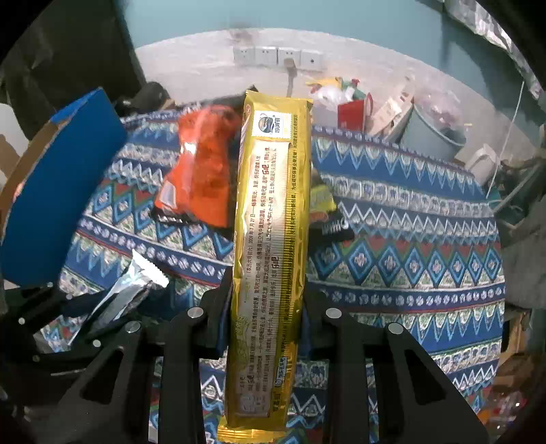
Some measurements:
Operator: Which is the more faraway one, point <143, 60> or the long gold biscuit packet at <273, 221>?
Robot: I'd go with point <143, 60>.
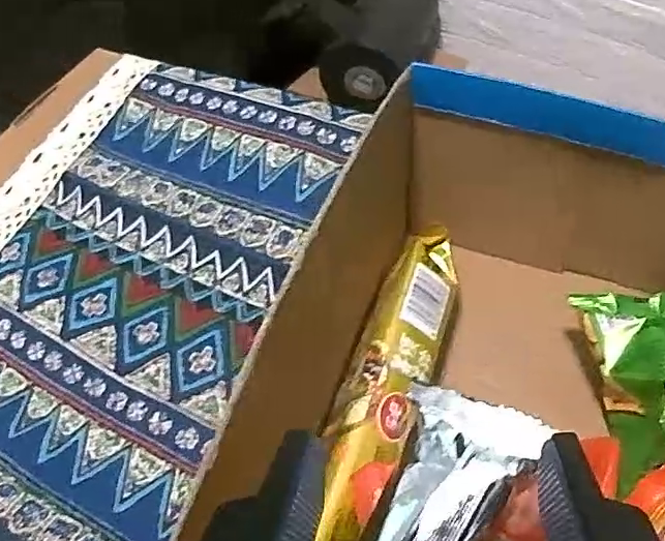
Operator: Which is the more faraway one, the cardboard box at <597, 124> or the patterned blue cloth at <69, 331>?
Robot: I'd go with the patterned blue cloth.
